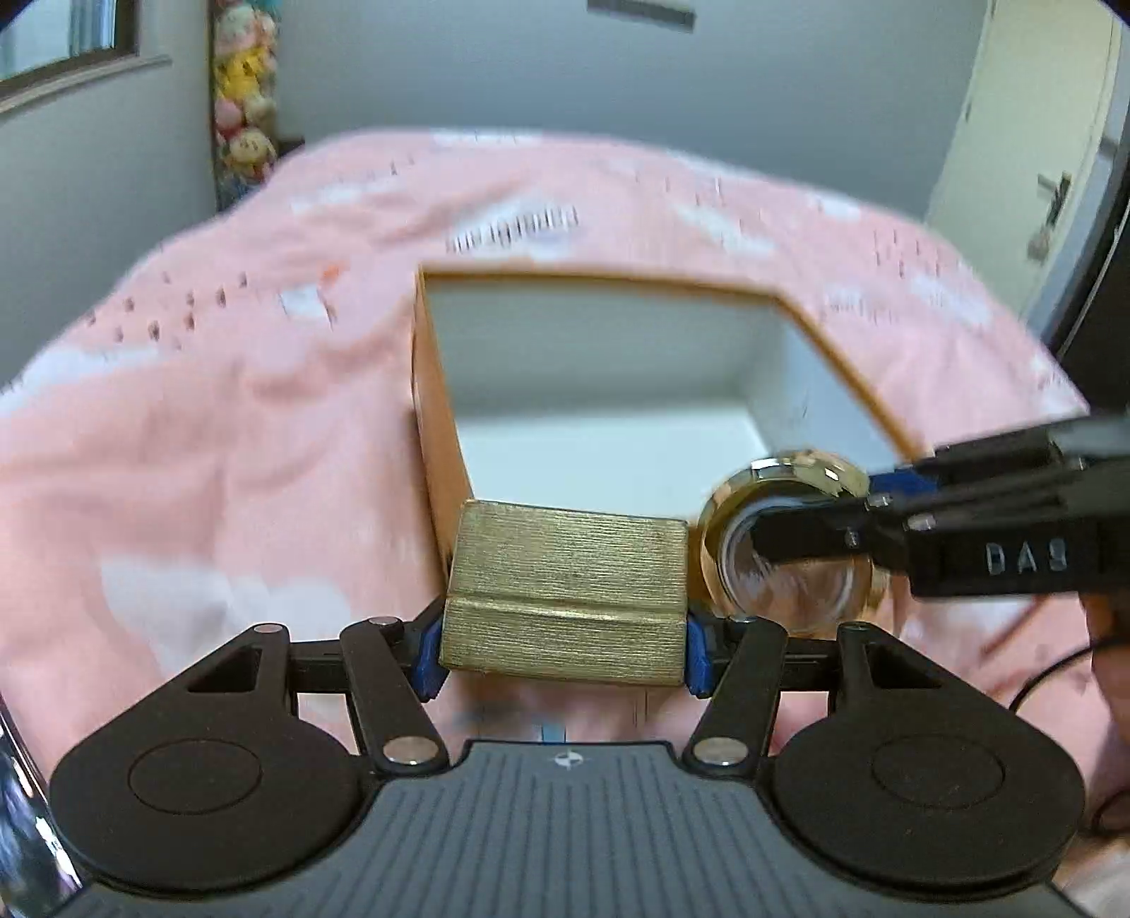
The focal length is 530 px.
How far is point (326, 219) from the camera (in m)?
0.57
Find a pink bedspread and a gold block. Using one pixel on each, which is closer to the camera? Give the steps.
Pink bedspread: pixel (210, 454), depth ≈ 26.4 cm
Gold block: pixel (551, 594), depth ≈ 11.7 cm
Depths: 11.7 < 26.4
Closer: gold block
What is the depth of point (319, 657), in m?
0.09
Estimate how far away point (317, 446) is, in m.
0.31
